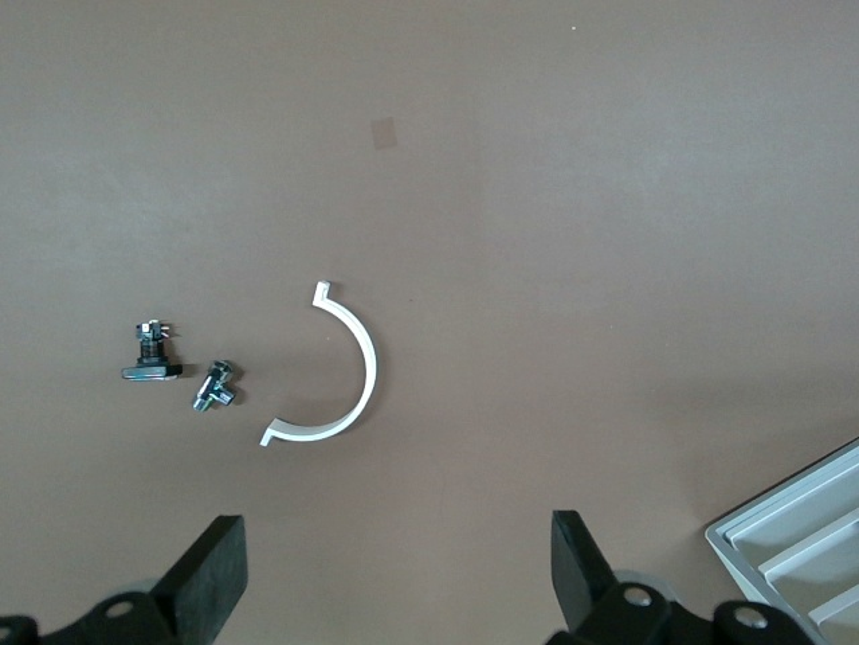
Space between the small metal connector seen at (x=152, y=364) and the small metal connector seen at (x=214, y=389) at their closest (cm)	2.8
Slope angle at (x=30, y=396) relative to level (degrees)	0
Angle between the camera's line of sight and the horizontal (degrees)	81
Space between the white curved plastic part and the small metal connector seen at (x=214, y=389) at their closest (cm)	4.7
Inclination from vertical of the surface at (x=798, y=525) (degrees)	84
